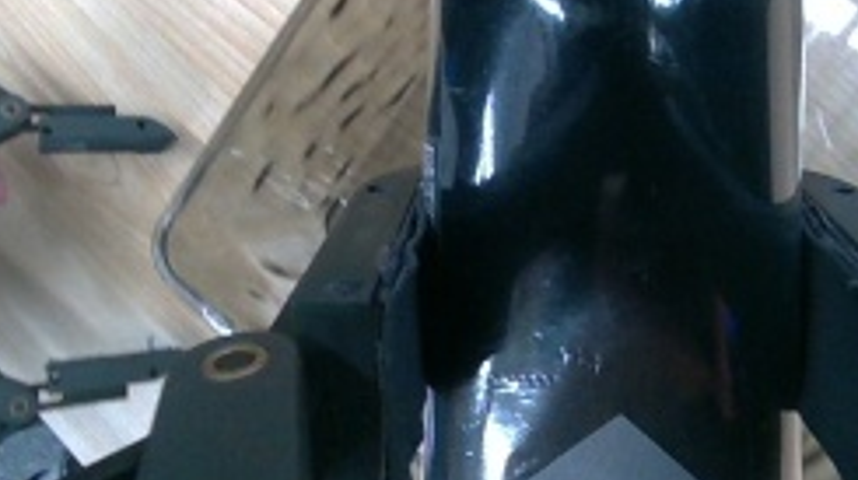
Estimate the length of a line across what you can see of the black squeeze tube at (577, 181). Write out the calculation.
Real size ≈ 3.9 cm
Edges: (425, 180), (793, 183)
Size in pixels = sqrt((793 - 425)^2 + (183 - 180)^2) = 368 px
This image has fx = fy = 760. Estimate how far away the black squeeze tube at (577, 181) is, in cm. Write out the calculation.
Depth = focal length * real size / size in pixels = 760 * 3.9 / 368 = 8.1 cm
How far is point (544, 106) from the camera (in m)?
0.075
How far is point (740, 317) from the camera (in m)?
0.078
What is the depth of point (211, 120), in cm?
27.1
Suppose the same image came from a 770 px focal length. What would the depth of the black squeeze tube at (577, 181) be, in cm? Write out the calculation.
Depth = focal length * real size / size in pixels = 770 * 3.9 / 368 = 8.2 cm
